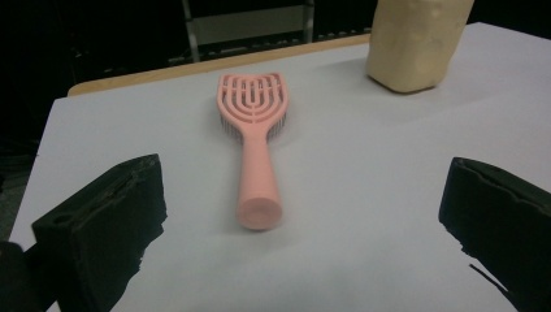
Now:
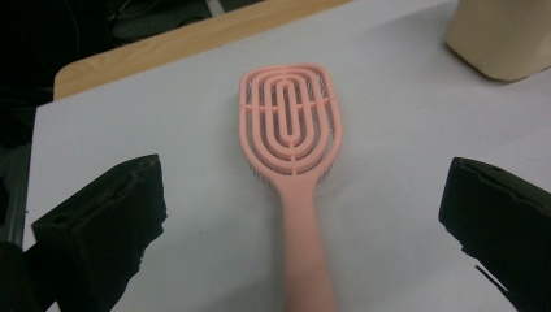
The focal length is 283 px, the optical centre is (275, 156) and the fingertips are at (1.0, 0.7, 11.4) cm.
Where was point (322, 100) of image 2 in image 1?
[276, 86]
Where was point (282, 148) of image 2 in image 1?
[246, 109]
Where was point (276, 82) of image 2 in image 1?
[245, 79]
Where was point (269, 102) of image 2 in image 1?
[240, 87]
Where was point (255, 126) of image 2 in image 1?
[229, 98]
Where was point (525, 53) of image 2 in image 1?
[410, 71]
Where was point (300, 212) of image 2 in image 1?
[256, 140]
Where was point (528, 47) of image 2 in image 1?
[410, 66]
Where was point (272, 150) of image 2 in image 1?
[240, 109]
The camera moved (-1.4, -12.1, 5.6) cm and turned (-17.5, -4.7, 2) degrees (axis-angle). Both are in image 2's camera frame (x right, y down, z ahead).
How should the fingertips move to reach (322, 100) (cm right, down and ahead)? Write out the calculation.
Match in image 1: (276, 86)
Lens distortion: small
Without the rotation = (276, 86) rotated by (17.5, 4.7, -2) degrees = (297, -18)
Parallax in y = -18 - 100 = -118 px
Pixels from centre = -18 - 156 = -174 px
Depth = (focal length × move down - pixels from centre × move ahead) / parallax = (283 × (-12.1) - (-174) × 5.6) / (-118) = (-3424.3 - (-974.4)) / (-118) = -2449.9 / (-118) = 20.8 cm
Right of the camera = (x - centre x) × depth / focal length = (322 - 275) × 20.8 / 283 = 3.5 cm
Down from the camera = (y - centre y) × depth / focal length = (100 - 156) × 20.8 / 283 = -4.1 cm
From the fingertips = (right, down, depth) - fingertips = (3.5, -4.1, 20.8) - (1.0, 0.7, 11.4) = (2.5, -4.8, 9.4) cm
If I closed now, would that point be between the fingertips? no
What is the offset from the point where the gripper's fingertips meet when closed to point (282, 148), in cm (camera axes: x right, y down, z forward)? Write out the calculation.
Match in image 1: (246, 109)
Lens distortion: small
Without the rotation = (246, 109) rotated by (17.5, 4.7, -2) degrees = (264, 14)
Parallax in y = 14 - 148 = -134 px
Pixels from centre = 14 - 156 = -142 px
Depth = (focal length × move down - pixels from centre × move ahead) / parallax = (283 × (-12.1) - (-142) × 5.6) / (-134) = (-3424.3 - (-795.2)) / (-134) = -2629.1 / (-134) = 19.6 cm
Right of the camera = (x - centre x) × depth / focal length = (282 - 275) × 19.6 / 283 = 0.5 cm
Down from the camera = (y - centre y) × depth / focal length = (148 - 156) × 19.6 / 283 = -0.6 cm
From the fingertips = (right, down, depth) - fingertips = (0.5, -0.6, 19.6) - (1.0, 0.7, 11.4) = (-0.5, -1.3, 8.2) cm
If I closed now, would that point be between the fingertips? no
